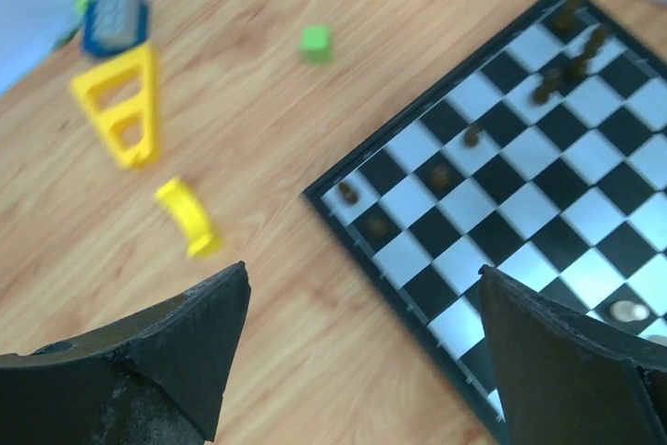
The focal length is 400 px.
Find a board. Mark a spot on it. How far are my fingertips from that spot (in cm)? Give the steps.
Where the fingertips would meet: pixel (362, 273), depth ≈ 14.9 cm
Board: pixel (603, 173), depth ≈ 33.0 cm
Ahead = object depth − fingertip depth = 33.0 − 14.9 = 18.1 cm
Right of the fingertips ≈ 19.8 cm
Down from the fingertips ≈ -6.1 cm
Total distance = √(ahead² + right² + down²) = √(18.1² + 19.8² + (-6.1)²) = 27.5 cm
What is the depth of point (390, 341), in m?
0.350
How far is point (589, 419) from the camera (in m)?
0.077
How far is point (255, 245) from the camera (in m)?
0.382
